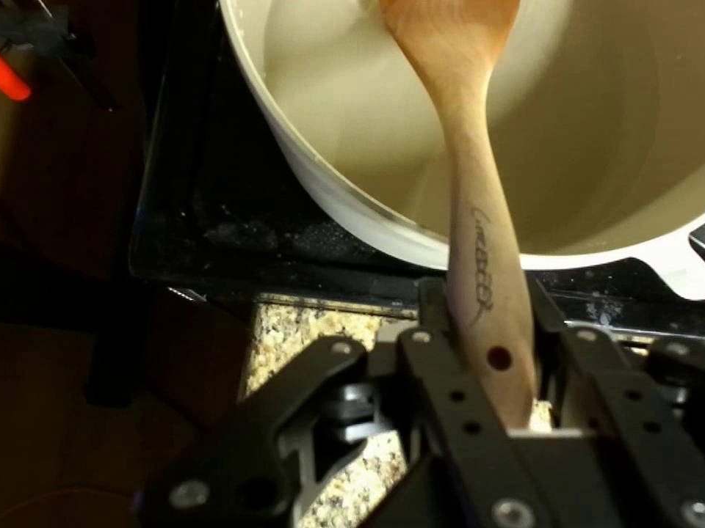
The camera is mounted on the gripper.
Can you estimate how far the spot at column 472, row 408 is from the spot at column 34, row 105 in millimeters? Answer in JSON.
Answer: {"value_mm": 1356}
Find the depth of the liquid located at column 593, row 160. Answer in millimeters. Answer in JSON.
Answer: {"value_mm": 304}
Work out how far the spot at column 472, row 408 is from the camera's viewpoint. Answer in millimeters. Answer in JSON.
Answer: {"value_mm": 93}
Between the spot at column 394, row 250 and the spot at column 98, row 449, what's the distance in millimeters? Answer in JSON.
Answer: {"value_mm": 1053}
